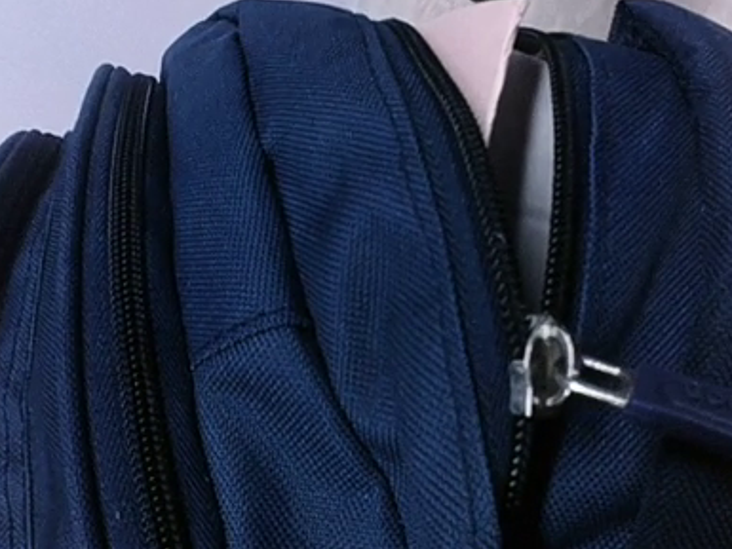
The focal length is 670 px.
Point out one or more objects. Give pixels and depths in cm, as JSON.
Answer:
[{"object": "zipper slider", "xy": [546, 371], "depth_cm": 8.9}]

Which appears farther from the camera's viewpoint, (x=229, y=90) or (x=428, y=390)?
(x=229, y=90)

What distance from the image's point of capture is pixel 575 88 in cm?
11.1

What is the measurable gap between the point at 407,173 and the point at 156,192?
0.185ft

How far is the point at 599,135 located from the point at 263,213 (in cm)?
5.9

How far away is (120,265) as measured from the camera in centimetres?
12.1

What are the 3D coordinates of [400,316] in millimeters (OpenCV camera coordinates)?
(5, 6, 98)

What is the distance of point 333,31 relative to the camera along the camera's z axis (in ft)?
0.418

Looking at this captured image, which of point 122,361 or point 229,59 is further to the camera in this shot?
point 229,59

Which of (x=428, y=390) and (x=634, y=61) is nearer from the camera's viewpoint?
(x=428, y=390)

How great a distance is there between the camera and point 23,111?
545mm

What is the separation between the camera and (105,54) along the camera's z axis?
22.84 inches

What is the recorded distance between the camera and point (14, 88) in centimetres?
54.2

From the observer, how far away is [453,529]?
0.083m

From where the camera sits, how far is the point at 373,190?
107 millimetres

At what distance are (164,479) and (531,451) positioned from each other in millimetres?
59

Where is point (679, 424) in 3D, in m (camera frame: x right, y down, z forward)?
(0.041, 0.020, 0.081)

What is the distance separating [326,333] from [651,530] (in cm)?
5.7
